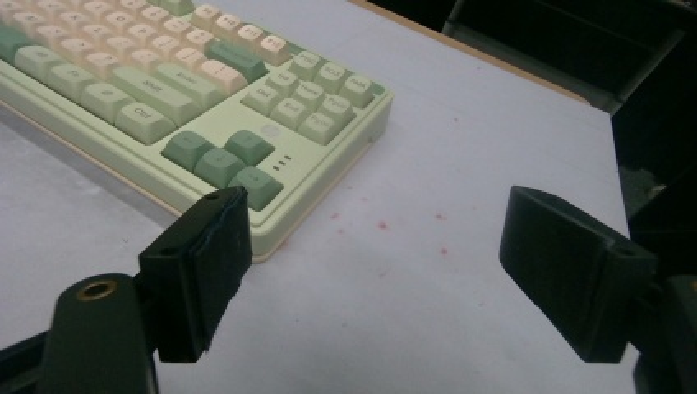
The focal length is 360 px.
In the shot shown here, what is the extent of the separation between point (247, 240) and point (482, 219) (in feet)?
0.564

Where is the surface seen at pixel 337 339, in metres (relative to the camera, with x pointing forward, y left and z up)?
(0.149, 0.004, -0.059)

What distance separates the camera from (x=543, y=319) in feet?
0.604

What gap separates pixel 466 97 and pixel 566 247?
0.965 ft

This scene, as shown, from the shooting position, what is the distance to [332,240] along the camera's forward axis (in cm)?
18.4

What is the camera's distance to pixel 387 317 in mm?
162

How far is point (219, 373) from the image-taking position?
0.129 m

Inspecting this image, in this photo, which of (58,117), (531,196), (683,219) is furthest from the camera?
(683,219)

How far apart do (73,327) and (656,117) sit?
206.1 cm

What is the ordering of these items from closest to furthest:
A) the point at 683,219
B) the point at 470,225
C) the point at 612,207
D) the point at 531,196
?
the point at 531,196 < the point at 470,225 < the point at 612,207 < the point at 683,219

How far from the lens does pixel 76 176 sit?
0.566 ft

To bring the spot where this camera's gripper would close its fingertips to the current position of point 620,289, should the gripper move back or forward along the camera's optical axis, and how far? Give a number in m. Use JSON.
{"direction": "back", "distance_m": 0.044}

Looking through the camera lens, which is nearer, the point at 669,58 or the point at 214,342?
the point at 214,342

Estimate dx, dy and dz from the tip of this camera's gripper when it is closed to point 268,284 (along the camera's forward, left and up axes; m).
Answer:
(0.046, 0.044, -0.030)

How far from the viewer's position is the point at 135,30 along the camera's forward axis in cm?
22.0

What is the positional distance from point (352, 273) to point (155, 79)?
14.8cm

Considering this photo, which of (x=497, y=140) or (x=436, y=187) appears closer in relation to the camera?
(x=436, y=187)

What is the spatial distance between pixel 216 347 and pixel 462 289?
0.120m

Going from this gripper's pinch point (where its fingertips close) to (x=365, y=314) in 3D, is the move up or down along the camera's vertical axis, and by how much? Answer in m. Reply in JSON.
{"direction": "down", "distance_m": 0.044}

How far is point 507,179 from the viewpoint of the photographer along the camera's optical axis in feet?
0.869

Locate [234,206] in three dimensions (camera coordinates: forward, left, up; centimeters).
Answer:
(8.8, 2.8, -0.2)

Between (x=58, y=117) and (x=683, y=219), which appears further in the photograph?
(x=683, y=219)

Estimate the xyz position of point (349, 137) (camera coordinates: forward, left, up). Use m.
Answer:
(0.204, -0.001, 0.035)

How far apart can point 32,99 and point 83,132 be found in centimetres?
3.5

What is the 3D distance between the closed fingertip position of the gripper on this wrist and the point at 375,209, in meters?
0.096

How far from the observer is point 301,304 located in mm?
156

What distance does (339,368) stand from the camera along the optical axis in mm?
141
